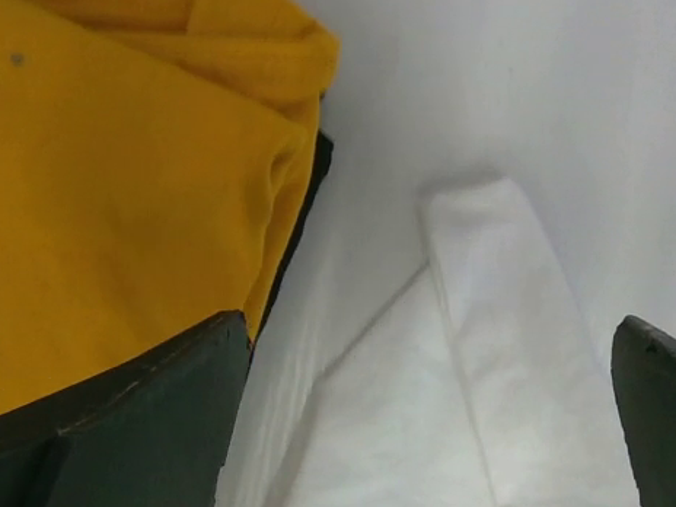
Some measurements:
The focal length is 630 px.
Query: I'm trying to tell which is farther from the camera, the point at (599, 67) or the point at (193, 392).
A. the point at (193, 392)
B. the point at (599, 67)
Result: B
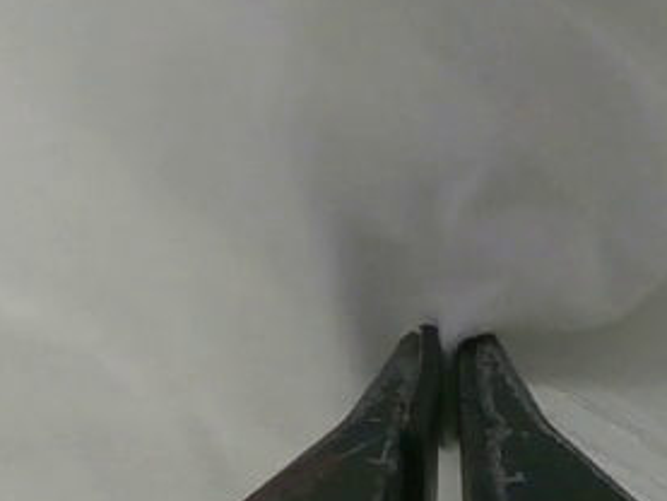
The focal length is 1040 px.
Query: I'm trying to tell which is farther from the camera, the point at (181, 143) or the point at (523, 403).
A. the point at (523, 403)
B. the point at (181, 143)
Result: B
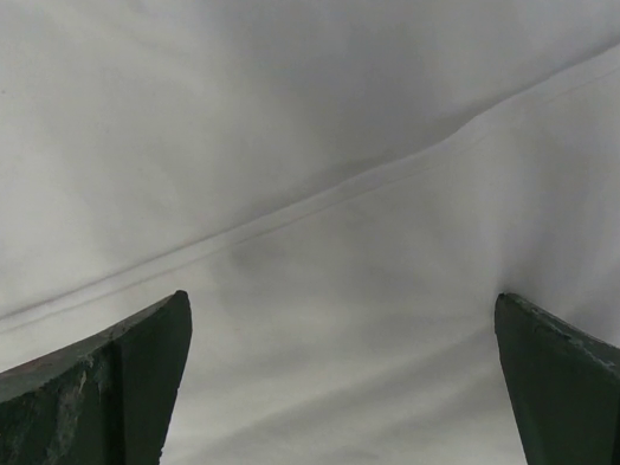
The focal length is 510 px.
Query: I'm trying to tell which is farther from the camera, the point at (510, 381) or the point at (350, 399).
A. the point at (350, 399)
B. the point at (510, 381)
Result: A
